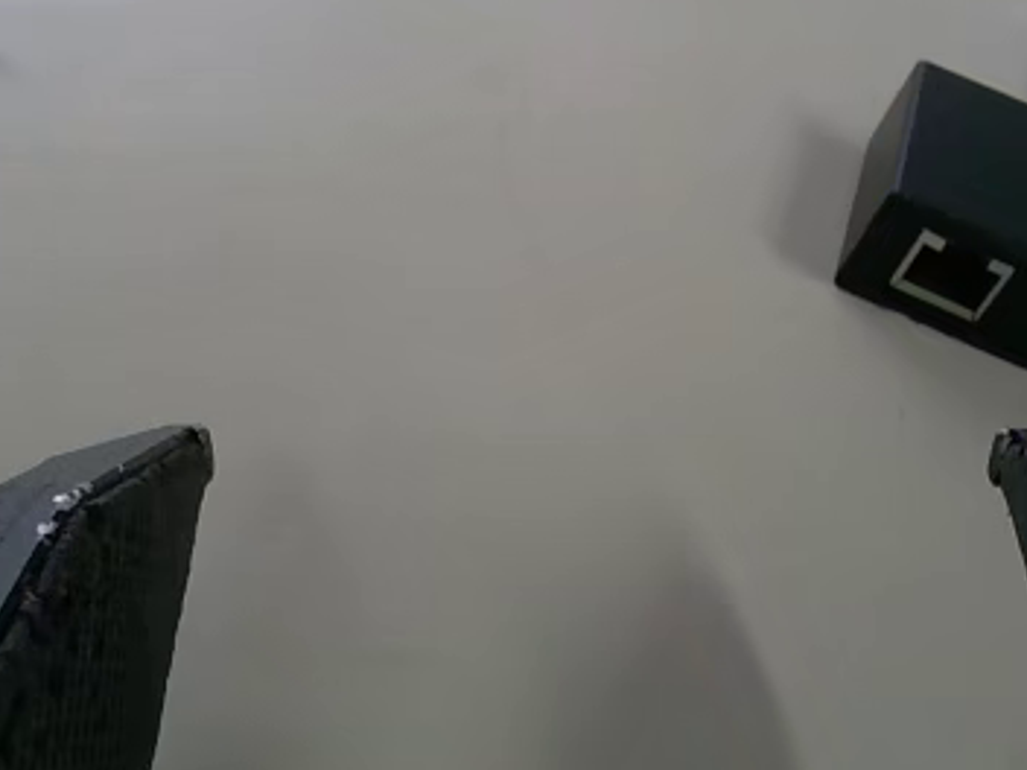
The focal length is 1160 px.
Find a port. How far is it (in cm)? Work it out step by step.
Pixel: (943, 275)
Endpoints: (907, 257), (995, 296)
Span in the image = √((995 - 907)² + (296 - 257)²) = 96 px
True span ≈ 1.4 cm
Depth = focal length × true span / span in the image = 1160 × 1.4 / 96 = 16.9 cm
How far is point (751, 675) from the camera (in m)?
0.13
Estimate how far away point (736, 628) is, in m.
0.13
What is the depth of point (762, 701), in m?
0.12
